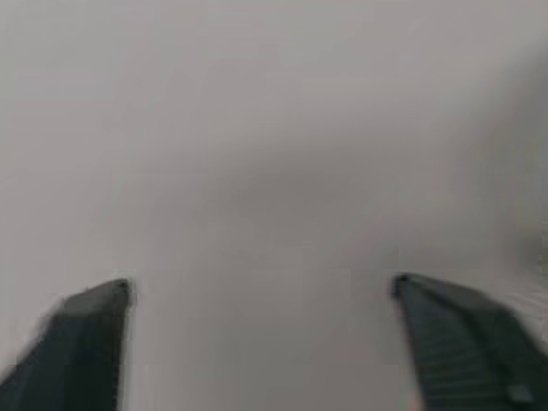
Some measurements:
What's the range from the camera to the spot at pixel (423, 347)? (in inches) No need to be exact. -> Approximately 4 inches
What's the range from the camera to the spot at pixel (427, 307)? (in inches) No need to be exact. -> Approximately 4 inches
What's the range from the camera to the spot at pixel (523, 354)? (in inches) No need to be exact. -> Approximately 3 inches
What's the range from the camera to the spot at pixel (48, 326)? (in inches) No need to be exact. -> Approximately 3 inches
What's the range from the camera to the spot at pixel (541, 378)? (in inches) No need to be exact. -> Approximately 3 inches
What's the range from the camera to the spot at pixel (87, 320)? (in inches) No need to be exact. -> Approximately 3 inches
